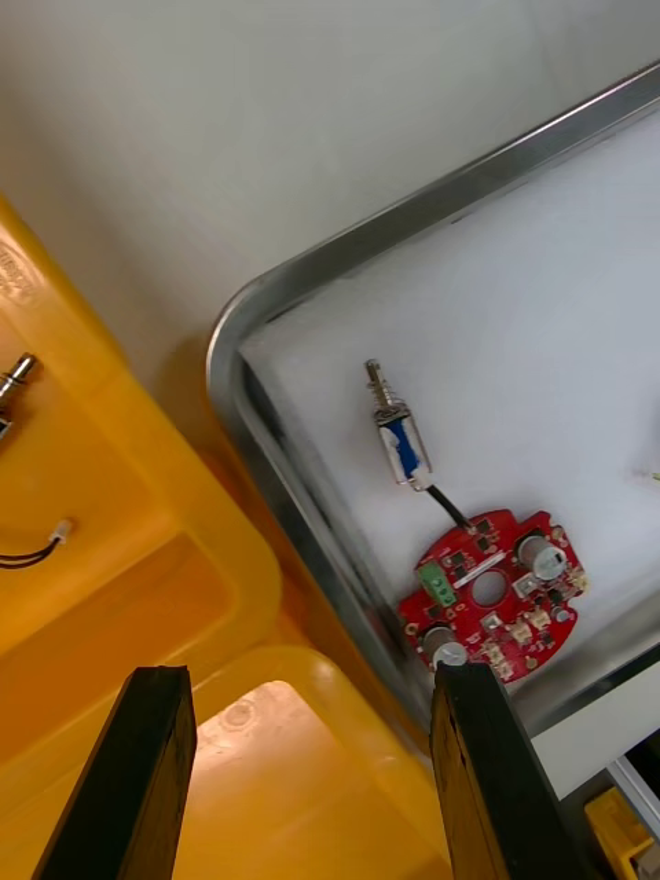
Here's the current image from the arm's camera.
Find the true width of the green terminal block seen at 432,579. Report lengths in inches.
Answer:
0.4 in
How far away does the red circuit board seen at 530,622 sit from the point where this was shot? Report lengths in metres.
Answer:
0.266 m
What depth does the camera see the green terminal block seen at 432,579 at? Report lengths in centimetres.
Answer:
24.5 cm
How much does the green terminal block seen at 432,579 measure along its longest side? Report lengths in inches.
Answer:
0.8 in
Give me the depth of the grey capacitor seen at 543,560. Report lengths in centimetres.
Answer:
24.4 cm
